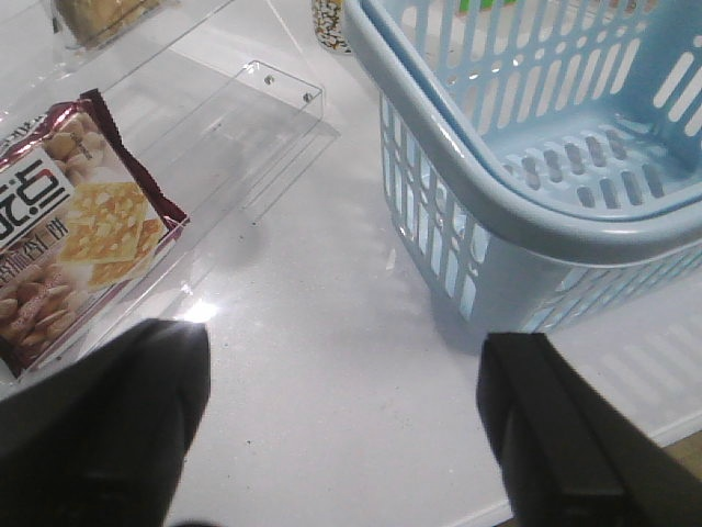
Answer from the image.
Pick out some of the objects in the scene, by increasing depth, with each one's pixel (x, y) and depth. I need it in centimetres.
brown snack package: [81, 219], 33.6 cm
light blue plastic basket: [543, 168], 45.8 cm
clear plastic tray: [215, 144], 48.5 cm

